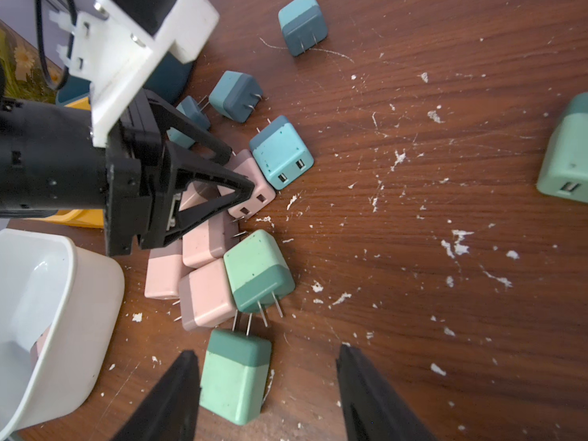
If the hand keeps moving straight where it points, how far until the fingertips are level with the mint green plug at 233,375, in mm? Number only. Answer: 51
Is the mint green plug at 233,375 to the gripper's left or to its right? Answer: left
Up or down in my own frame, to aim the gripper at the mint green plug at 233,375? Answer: down
